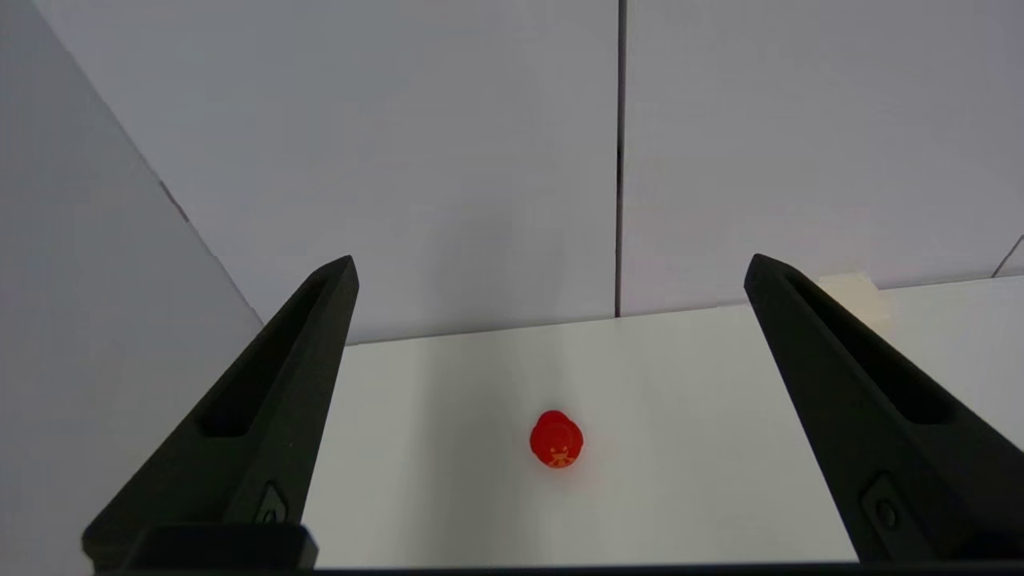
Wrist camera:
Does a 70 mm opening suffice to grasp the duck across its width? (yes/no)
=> yes
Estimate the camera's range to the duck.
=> I'd estimate 442 mm.
